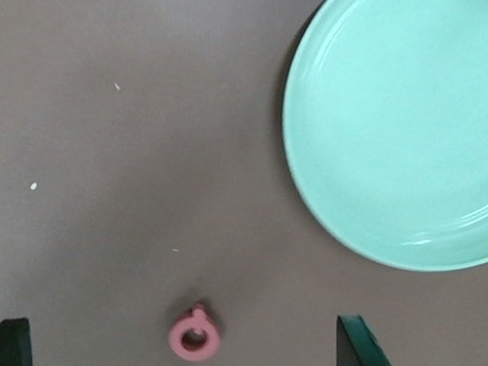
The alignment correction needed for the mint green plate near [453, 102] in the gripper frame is 0.16 m to the right and 0.06 m up.
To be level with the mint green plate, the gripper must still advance 0.16 m.
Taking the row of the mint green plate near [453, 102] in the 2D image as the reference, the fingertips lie below it.
